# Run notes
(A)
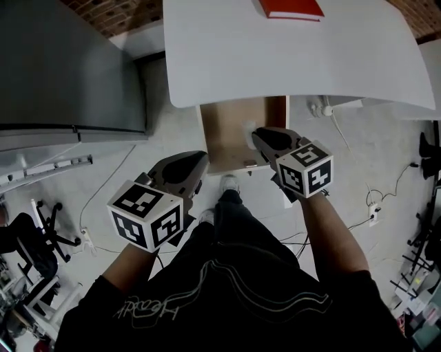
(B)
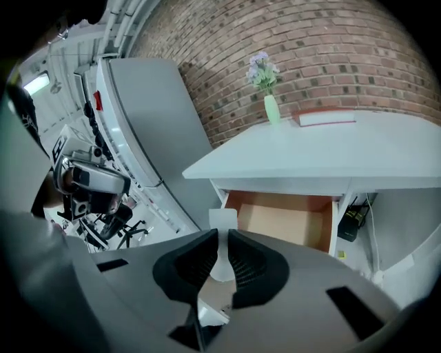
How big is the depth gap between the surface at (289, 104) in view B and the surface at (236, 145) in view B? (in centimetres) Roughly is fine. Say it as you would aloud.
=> Seventeen centimetres
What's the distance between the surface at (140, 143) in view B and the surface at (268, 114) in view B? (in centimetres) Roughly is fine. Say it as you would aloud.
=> Sixty-six centimetres
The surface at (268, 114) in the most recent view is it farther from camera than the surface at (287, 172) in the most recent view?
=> Yes
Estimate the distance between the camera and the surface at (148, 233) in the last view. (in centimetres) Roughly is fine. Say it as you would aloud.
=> One hundred fifteen centimetres
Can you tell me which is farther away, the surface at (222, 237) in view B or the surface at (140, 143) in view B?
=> The surface at (140, 143) in view B
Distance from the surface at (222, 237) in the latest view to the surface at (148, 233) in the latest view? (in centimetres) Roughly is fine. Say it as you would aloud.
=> One hundred sixty-three centimetres
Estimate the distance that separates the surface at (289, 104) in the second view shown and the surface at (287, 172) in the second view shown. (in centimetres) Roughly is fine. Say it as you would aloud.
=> Sixty-six centimetres
